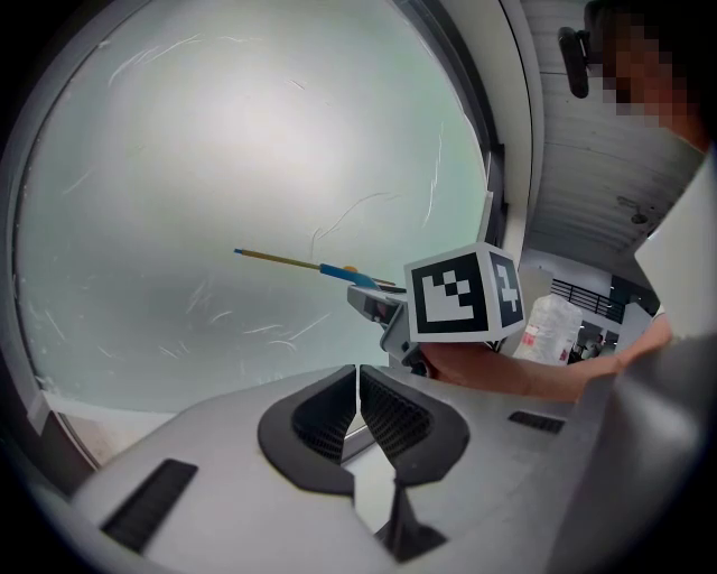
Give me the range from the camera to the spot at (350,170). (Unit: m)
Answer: 0.265
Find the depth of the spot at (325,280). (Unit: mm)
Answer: 299
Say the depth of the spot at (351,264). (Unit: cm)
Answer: 32.8
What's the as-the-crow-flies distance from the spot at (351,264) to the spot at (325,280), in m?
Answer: 0.063
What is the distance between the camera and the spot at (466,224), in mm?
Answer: 775
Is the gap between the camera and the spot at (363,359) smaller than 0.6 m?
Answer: yes
